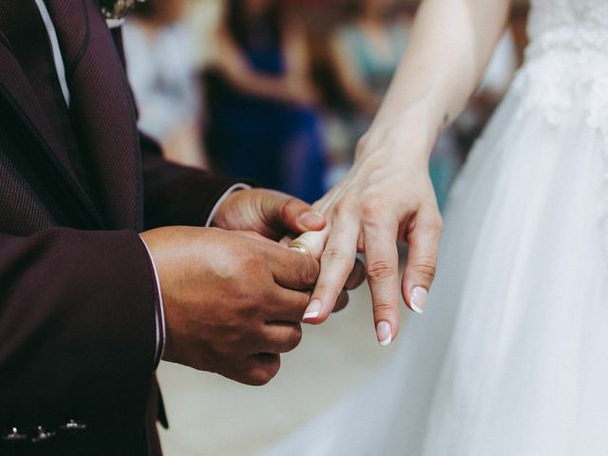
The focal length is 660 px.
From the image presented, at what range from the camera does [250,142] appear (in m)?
3.12

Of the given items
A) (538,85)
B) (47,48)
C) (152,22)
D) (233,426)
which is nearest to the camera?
(47,48)

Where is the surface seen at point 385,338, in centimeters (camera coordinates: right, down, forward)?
(10, 13, 79)

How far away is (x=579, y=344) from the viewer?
30.5 inches

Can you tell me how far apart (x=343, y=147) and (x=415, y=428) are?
8.15 ft

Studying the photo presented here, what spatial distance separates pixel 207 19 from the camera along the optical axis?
287 cm

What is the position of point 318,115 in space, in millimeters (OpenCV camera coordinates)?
(74, -564, 3293)

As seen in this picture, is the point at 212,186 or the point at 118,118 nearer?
the point at 118,118

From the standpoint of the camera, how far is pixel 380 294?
0.82 m

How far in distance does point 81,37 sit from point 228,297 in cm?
36

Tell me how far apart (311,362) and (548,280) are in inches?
64.7

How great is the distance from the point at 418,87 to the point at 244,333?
0.51 meters

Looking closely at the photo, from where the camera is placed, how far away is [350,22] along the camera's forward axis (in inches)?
137

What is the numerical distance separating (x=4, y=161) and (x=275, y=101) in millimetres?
2482

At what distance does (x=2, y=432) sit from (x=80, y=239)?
0.20 m

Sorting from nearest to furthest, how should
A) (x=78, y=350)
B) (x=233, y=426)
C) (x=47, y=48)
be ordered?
(x=78, y=350)
(x=47, y=48)
(x=233, y=426)

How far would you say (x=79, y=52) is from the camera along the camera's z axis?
77cm

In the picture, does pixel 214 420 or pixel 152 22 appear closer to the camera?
pixel 214 420

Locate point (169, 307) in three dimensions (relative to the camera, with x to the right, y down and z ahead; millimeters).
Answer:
(-140, 82, 683)

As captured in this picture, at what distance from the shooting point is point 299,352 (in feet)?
8.04

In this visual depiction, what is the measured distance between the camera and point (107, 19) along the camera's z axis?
93cm

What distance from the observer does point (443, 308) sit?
107cm

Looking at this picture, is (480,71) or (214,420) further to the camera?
(214,420)
